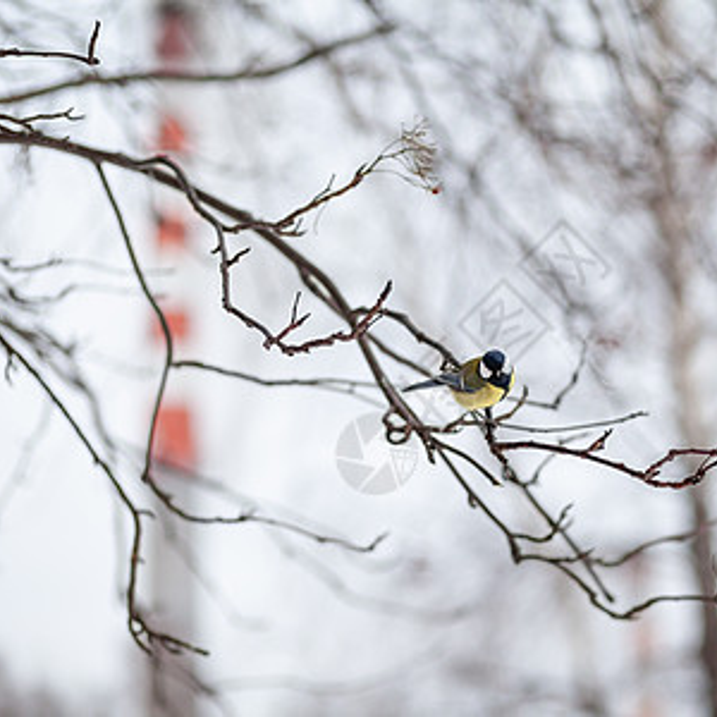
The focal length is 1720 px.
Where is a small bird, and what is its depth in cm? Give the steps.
Position in the image: (476, 381)
Edges: (407, 390), (512, 374)
Size in the image = √((512 − 407)² + (390 − 374)²) = 106 px
Actual size ≈ 10.5 cm
Distance = focal length × actual size ÷ size in the image = 1720 × 10.5 ÷ 106 = 170.4 cm
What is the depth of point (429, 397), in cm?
181.4
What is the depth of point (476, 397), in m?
1.69
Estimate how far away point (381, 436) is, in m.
1.78
